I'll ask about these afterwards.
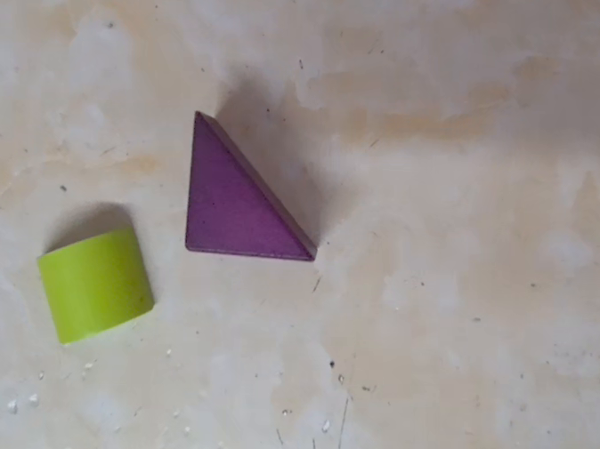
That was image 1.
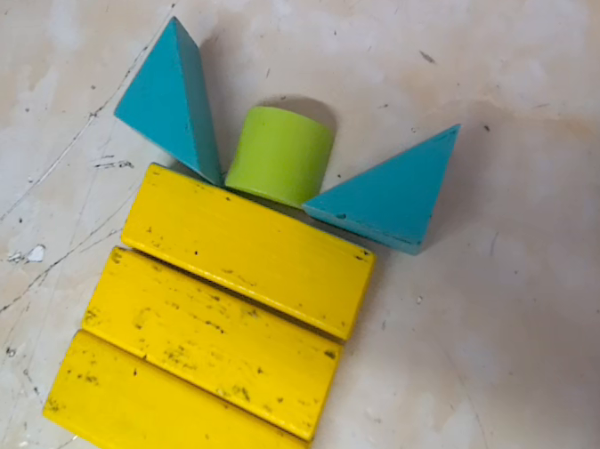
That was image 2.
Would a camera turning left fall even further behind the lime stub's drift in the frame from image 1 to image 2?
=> Yes
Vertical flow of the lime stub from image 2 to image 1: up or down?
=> Down
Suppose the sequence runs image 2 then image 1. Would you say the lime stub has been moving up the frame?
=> No
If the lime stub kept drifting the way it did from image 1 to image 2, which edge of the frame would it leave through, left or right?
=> Right
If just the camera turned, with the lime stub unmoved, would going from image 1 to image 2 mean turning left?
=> Yes
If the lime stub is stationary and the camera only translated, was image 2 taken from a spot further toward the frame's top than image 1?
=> No
